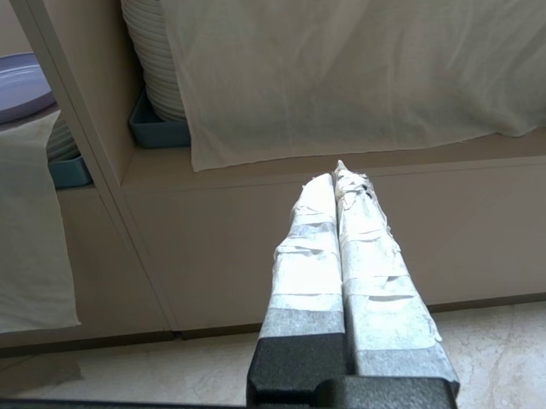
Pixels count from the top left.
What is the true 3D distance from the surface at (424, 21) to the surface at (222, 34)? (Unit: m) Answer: 0.257 m
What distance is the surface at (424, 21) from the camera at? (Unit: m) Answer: 0.477 m
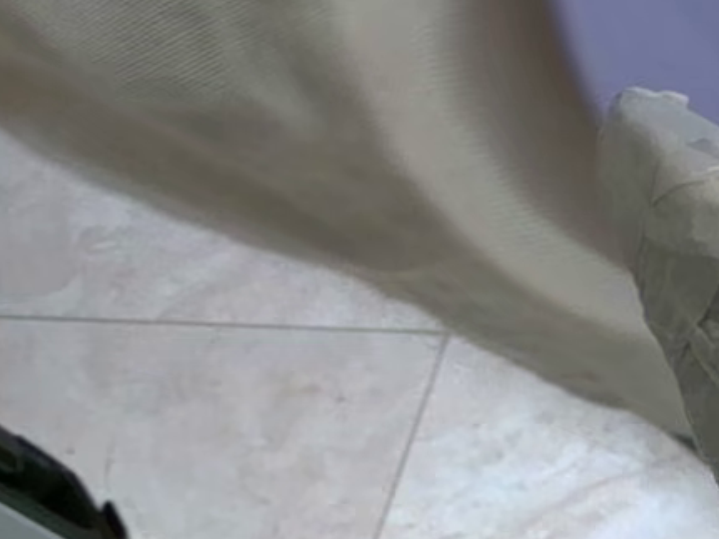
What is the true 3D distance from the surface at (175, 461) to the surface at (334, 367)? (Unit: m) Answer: 0.140 m
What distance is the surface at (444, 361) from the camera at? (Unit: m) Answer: 0.902 m
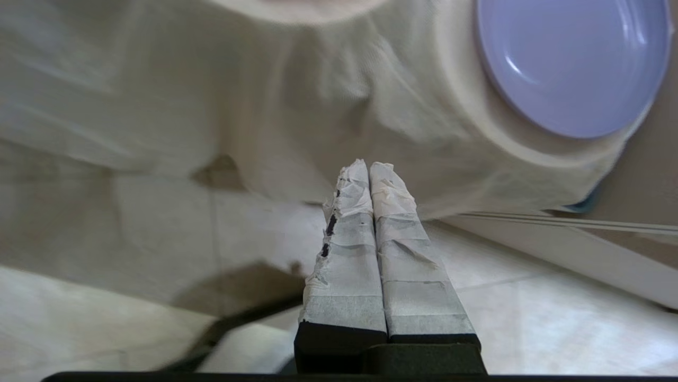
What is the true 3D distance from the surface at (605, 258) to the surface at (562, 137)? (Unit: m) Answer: 0.354 m
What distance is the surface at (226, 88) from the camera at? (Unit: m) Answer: 0.279 m
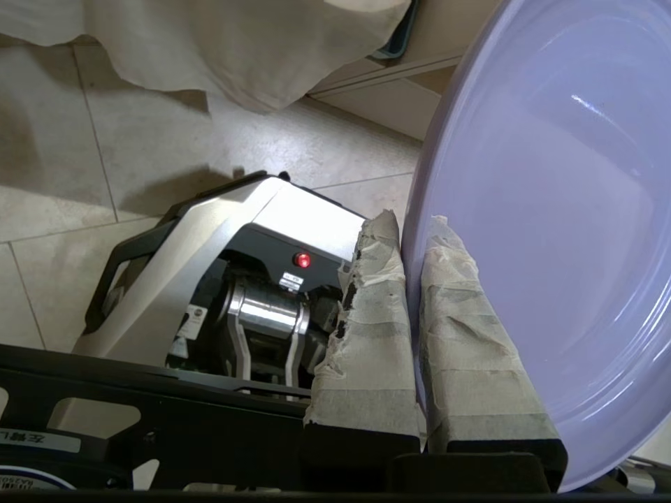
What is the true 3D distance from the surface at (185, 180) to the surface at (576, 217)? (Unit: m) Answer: 0.906 m
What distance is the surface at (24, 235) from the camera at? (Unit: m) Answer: 0.884 m
